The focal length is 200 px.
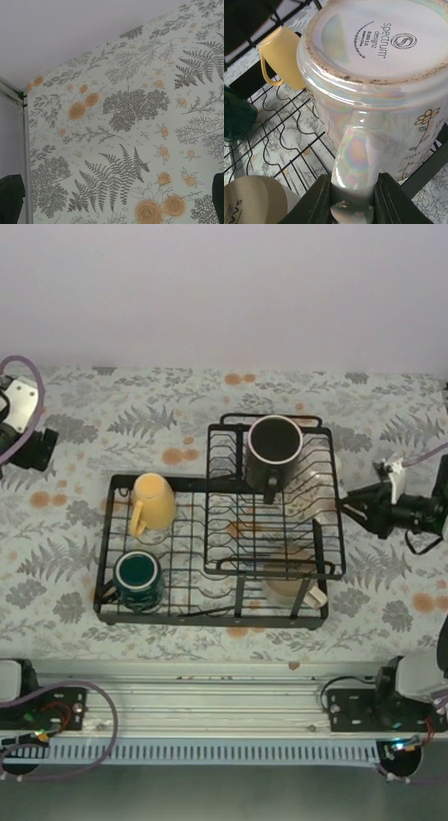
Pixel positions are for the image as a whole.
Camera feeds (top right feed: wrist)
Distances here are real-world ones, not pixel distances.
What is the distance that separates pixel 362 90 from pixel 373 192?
0.141 feet

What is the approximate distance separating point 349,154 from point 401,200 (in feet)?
0.10

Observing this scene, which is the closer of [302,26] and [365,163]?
[365,163]

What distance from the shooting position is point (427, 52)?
0.305 feet

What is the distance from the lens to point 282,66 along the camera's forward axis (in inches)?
14.71

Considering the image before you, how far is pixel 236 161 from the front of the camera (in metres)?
0.38

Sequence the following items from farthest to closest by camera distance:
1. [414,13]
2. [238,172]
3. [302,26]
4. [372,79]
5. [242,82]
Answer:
[302,26], [242,82], [238,172], [414,13], [372,79]

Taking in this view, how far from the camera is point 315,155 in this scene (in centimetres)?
31.4

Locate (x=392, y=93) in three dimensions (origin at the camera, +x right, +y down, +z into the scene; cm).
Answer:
(2.5, -0.8, 8.5)

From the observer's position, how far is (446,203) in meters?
0.20

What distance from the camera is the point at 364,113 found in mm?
92

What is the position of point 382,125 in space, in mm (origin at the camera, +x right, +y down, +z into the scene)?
(22, 6, 93)

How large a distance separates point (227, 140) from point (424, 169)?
14.46 inches

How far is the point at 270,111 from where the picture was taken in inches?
16.88

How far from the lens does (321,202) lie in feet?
0.23

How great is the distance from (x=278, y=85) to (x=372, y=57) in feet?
1.22

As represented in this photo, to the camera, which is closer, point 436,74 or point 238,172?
point 436,74
